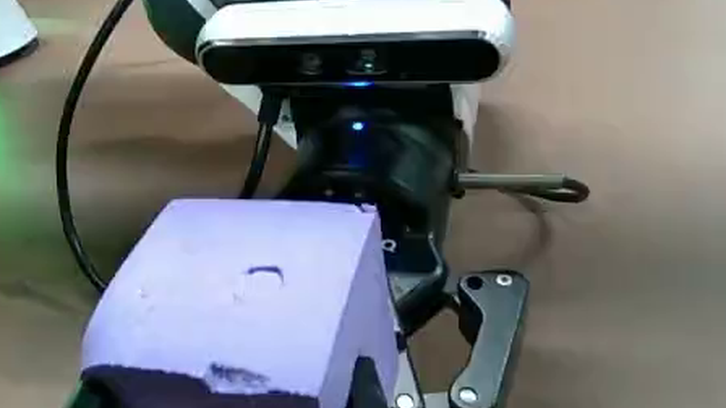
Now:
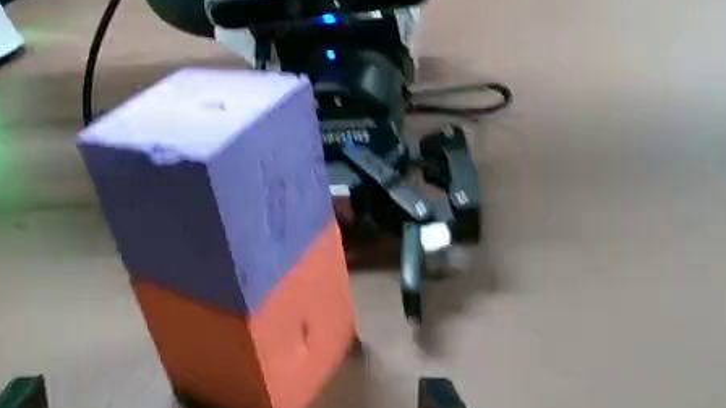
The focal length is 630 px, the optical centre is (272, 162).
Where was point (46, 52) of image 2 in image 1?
[61, 46]
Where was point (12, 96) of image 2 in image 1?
[22, 103]
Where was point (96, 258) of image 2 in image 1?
hidden
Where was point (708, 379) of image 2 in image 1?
out of view
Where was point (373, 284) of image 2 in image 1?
out of view
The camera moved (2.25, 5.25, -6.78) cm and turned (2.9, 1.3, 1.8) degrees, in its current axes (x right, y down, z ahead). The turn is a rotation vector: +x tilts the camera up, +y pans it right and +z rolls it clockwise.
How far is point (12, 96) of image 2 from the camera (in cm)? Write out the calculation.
In image 1: (22, 103)
Lens distortion: small
Corrected for the turn = (22, 103) rotated by (-2.9, -1.3, -1.8) degrees = (5, 143)
Parallax in y = 143 - 96 = 47 px
Pixels from centre = 143 - 162 = -19 px
Depth = (focal length × move down - pixels from centre × move ahead) / parallax = (630 × 5.25 - (-19) × (-6.78)) / 47 = (3307.5 - 128.82) / 47 = 3178.68 / 47 = 67.6 cm
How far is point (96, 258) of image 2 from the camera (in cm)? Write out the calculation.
In image 1: hidden, so can't triangulate
Estimated depth ≈ 36.6 cm
